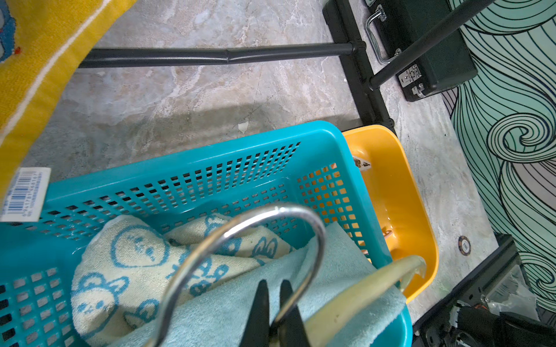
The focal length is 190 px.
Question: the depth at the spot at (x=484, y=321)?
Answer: 34 centimetres

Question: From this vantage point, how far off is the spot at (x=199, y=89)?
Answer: 29 centimetres

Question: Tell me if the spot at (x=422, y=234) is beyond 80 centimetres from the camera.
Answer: Nope

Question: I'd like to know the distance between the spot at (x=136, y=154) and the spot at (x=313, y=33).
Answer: 38 centimetres

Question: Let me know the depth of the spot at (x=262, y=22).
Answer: 35 centimetres

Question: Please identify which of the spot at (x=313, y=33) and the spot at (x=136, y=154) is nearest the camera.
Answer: The spot at (x=136, y=154)

